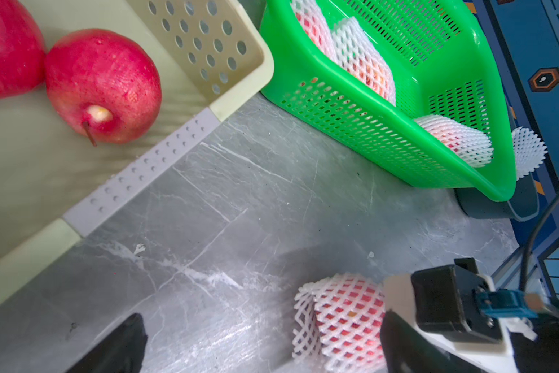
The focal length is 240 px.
### Camera view: the beige basket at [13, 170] left or right of the gripper?
left

### left/right distance from the fingertips to the apple at [102, 76]
[meters]
0.085 meters to the left

### How far away along the pointing direction is the apple at [102, 76] from the gripper fingertips? [meters]
around 0.076 meters

### What's the forward offset of the beige basket from the fingertips along the tool axis? [meters]
around 0.072 meters

